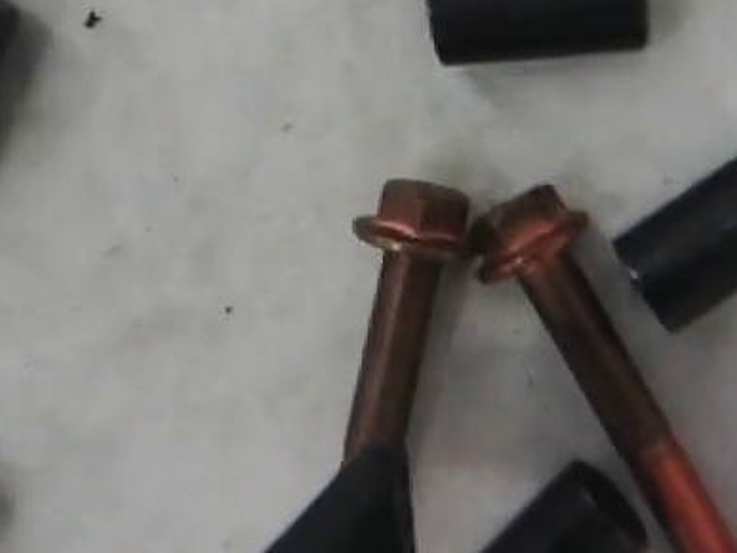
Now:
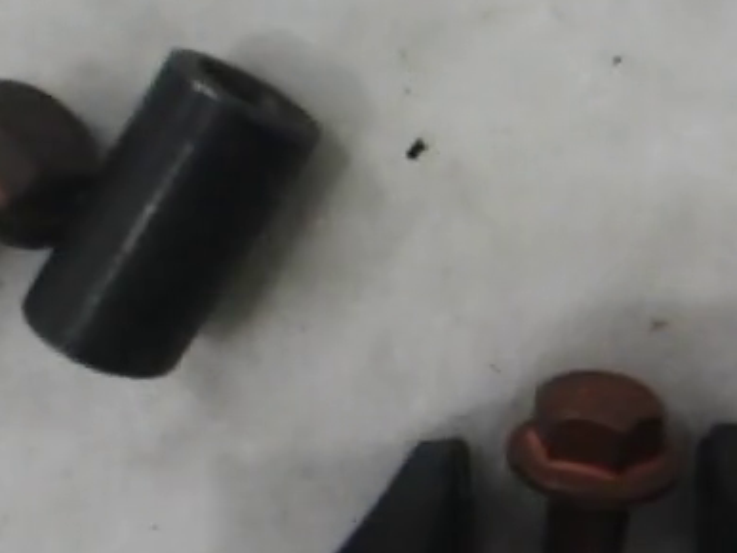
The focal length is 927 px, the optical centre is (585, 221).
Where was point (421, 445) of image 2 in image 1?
on the gripper
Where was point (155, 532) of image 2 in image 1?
out of view
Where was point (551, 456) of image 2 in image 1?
moved
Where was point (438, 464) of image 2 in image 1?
on the gripper
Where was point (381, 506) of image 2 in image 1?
on the gripper
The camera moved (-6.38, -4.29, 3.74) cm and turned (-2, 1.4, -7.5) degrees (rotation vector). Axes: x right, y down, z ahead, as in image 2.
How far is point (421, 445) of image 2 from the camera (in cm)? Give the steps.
Same point in image 1: it moves with the camera, so can't triangulate
Estimated depth: about 11.3 cm
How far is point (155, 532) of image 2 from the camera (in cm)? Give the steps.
Same point in image 1: out of view, so can't triangulate
Estimated depth: about 12.8 cm
